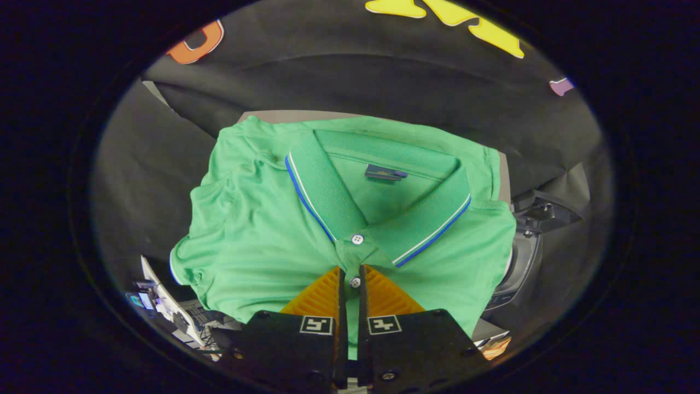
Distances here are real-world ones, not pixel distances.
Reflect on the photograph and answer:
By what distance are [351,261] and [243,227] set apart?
10.4 centimetres

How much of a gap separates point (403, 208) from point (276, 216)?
4.27 inches

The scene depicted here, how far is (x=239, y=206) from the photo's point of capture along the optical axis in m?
0.142

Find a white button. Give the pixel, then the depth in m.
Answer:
[355,282], 0.116 m

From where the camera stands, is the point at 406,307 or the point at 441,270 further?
the point at 441,270

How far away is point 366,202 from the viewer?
147mm

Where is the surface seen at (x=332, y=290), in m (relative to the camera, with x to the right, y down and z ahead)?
(-0.014, 0.068, 0.099)

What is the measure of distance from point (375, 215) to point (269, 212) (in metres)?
0.093

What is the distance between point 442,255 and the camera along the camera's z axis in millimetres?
127

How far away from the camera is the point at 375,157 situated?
0.496ft

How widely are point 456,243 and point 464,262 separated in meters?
0.024

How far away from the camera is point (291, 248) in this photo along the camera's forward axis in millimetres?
135

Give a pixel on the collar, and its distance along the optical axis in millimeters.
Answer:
(328,191), 138 millimeters

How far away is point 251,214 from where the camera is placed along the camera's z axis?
5.55 inches

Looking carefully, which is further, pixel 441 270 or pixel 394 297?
pixel 441 270

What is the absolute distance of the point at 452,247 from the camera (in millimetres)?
127

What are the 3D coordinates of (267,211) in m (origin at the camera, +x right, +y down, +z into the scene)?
(-0.079, 0.013, 0.144)

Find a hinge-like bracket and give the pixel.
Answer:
[541, 213]

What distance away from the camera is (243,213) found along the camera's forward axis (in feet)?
0.459

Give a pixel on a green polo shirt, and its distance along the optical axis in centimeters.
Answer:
[306,230], 13.7 centimeters
